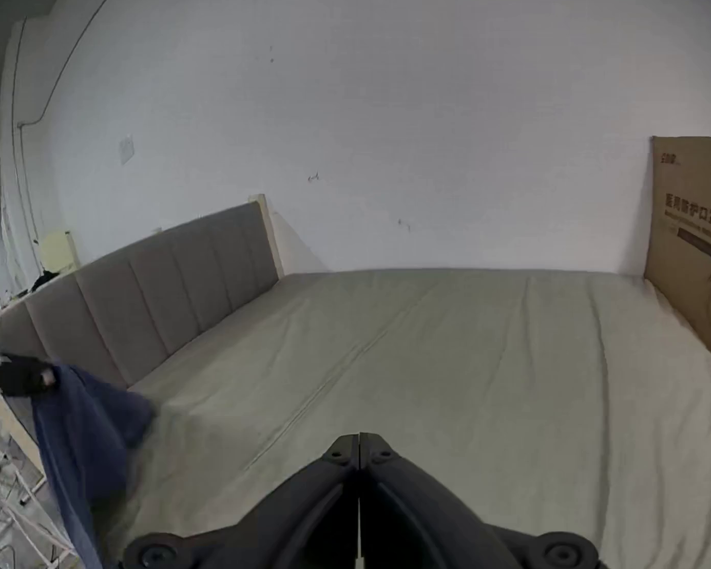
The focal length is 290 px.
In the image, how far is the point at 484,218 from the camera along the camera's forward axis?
3.007 ft

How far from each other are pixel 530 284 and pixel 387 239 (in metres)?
0.530

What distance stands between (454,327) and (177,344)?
80.3 cm

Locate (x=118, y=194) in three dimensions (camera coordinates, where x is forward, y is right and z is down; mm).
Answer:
(1698, -1796, -744)

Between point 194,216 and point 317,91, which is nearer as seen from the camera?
point 317,91

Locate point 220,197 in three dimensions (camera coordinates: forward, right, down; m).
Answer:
(1.315, -0.662, -0.444)

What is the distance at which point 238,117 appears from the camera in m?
1.108

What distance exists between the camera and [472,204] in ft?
3.009

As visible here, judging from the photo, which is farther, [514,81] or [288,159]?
[288,159]

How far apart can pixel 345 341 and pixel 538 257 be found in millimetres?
726

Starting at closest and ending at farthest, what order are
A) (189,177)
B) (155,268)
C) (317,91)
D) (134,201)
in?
(155,268) < (317,91) < (189,177) < (134,201)

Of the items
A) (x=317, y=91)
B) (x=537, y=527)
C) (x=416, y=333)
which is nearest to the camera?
(x=537, y=527)

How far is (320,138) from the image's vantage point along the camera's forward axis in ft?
3.371

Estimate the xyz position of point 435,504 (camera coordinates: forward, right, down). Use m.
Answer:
(0.059, 0.021, 0.056)

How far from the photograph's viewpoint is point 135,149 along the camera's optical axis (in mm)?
1440

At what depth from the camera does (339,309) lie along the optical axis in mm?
838

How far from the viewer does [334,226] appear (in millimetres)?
1151

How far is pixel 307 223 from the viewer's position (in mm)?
1189

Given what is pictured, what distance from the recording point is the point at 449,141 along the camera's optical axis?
0.868 m

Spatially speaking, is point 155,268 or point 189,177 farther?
point 189,177

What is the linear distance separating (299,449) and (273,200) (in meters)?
1.063

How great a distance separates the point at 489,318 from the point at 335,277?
0.633m

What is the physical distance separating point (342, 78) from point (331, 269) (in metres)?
0.763
